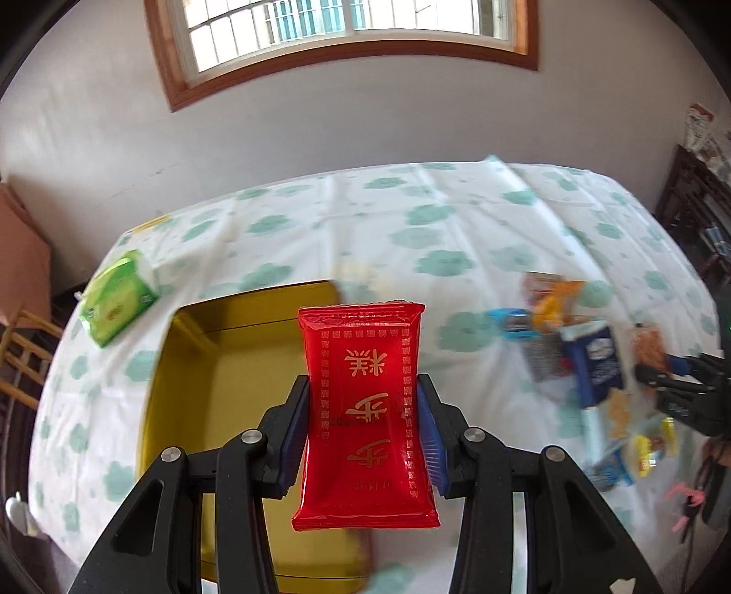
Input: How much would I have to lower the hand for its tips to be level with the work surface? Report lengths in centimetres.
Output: The tips are 9.4 cm up.
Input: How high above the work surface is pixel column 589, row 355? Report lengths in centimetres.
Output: Its height is 4.1 cm.
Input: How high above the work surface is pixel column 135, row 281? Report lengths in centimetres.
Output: It's 4.6 cm up.
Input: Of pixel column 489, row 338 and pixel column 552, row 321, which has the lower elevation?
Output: Pixel column 489, row 338 is lower.
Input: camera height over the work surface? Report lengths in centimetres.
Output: The camera is at 21.8 cm.
